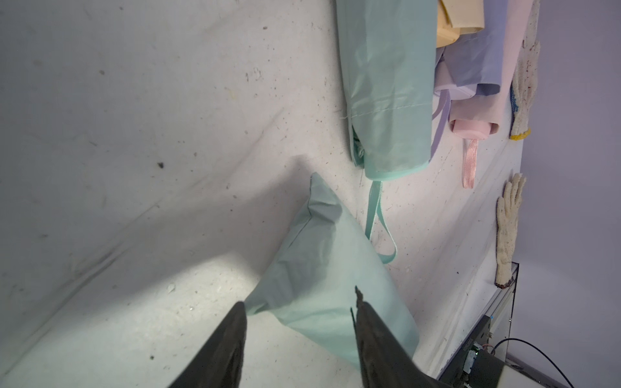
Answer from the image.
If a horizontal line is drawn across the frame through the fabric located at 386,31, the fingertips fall below it.
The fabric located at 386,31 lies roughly 14 centimeters from the fingertips.
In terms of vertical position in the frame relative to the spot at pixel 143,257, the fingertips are further down.
